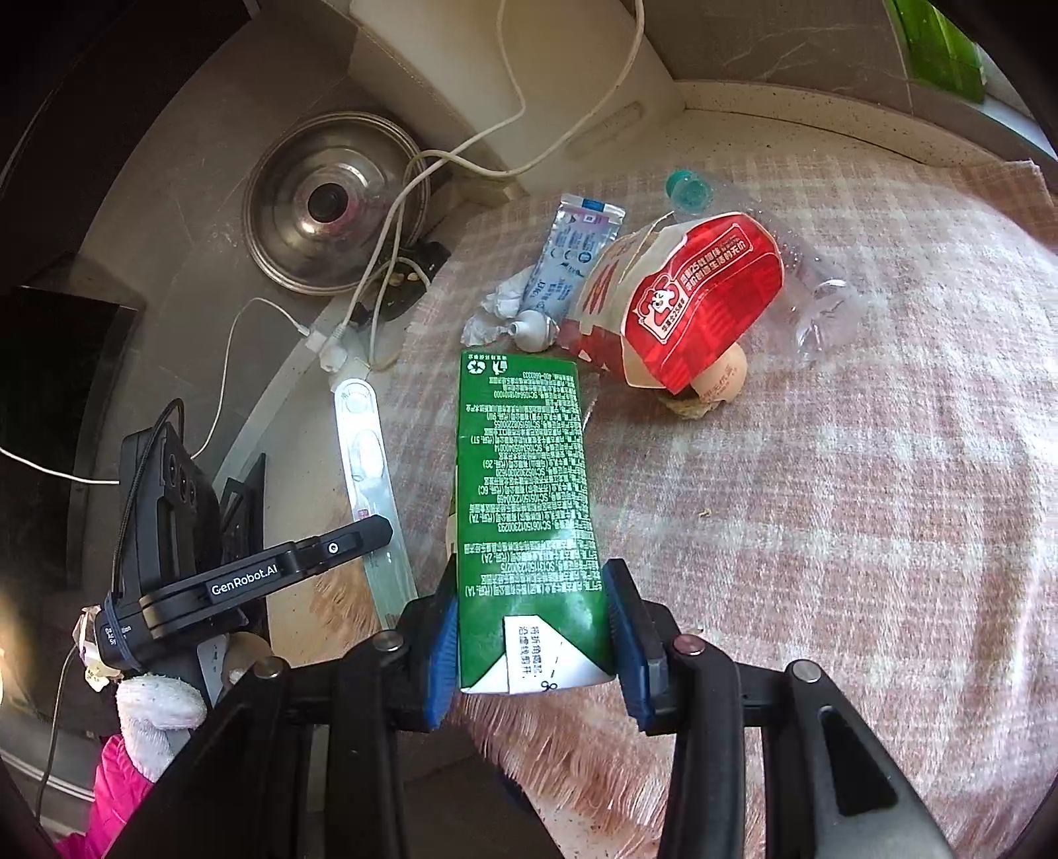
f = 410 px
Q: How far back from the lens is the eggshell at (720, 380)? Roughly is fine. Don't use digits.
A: Eighteen centimetres.
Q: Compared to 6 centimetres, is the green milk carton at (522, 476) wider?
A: No.
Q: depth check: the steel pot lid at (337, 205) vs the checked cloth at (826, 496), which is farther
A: The steel pot lid.
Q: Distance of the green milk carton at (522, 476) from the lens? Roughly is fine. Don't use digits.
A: Eleven centimetres.
